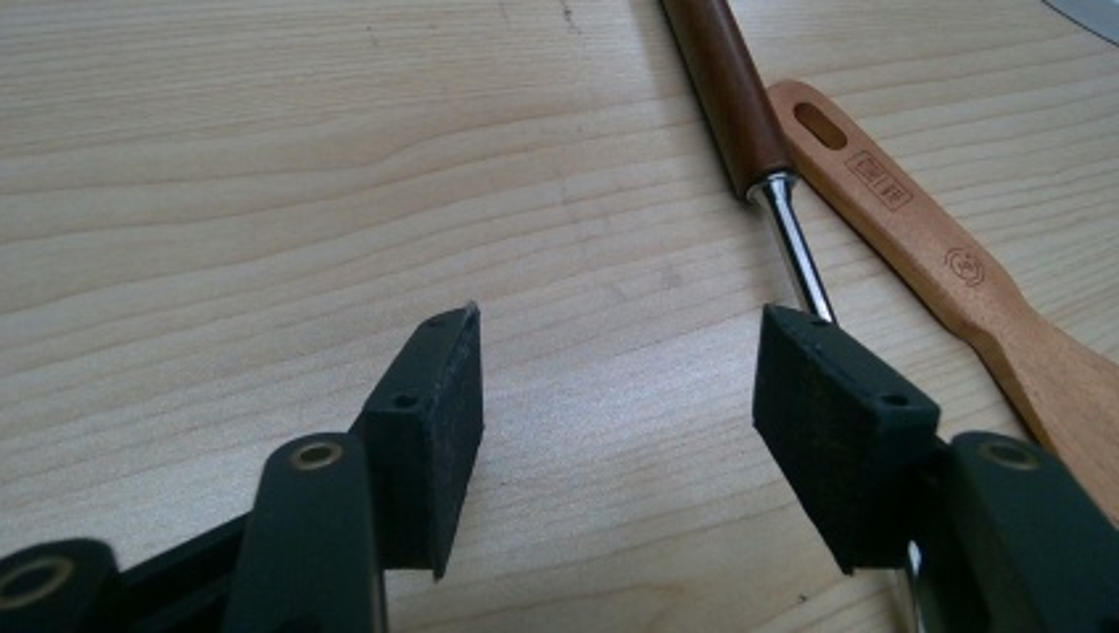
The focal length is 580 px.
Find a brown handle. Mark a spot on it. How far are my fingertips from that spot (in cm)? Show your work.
Where the fingertips would meet: at (609, 354), depth ≈ 11.4 cm
Brown handle: at (735, 77), depth ≈ 16.7 cm
Forward = object depth - fingertip depth = 16.7 - 11.4 = 5.3 cm
Right of the fingertips ≈ 4.2 cm
Down from the fingertips ≈ -7.8 cm
Straight-line distance = √(forward² + right² + down²) = √(5.3² + 4.2² + (-7.8)²) = 10.3 cm
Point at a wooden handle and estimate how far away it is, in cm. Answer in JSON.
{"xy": [1059, 381], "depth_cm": 15.0}
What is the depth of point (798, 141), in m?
0.17
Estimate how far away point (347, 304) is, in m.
0.14
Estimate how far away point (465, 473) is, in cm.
8.8
